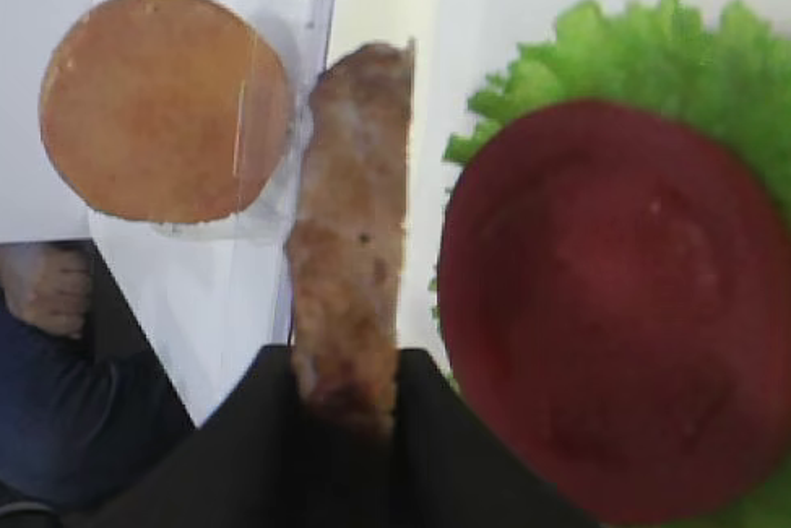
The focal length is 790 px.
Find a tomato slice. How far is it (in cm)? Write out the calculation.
Location: (629, 298)
Endpoints: (476, 155), (779, 458)
Apparent span = sqrt((779 - 476)^2 + (458 - 155)^2) = 429 px
True span: about 8.1 cm
Distance from the camera = focal length * true span / apparent span = 790 * 8.1 / 429 = 14.9 cm
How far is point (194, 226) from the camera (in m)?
0.332
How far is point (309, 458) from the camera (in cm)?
10.0
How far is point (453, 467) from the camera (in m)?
0.083
